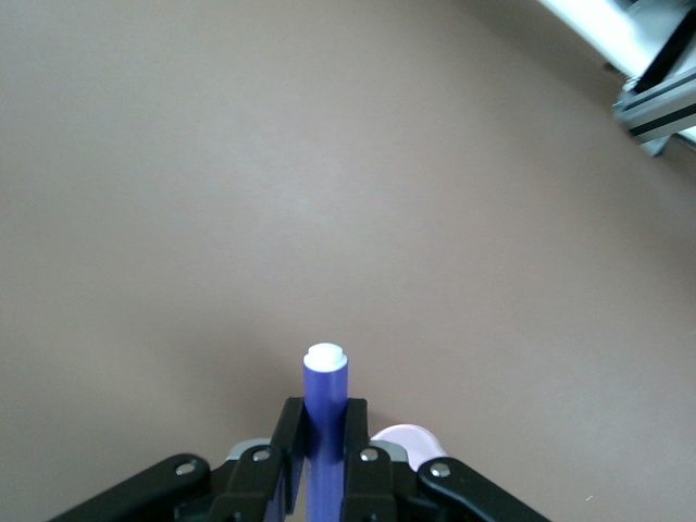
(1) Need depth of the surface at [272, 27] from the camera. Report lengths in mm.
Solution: 402 millimeters.
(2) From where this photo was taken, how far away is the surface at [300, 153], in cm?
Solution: About 40.7 centimeters from the camera.
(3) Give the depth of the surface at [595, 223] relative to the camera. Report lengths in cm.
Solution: The surface at [595, 223] sits about 44.4 centimeters away.
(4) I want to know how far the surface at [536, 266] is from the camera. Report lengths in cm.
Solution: 43.7 centimeters or so.
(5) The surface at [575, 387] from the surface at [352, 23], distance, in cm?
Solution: Best guess: 43.9 centimeters.
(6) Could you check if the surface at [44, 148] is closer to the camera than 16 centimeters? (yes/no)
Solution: no
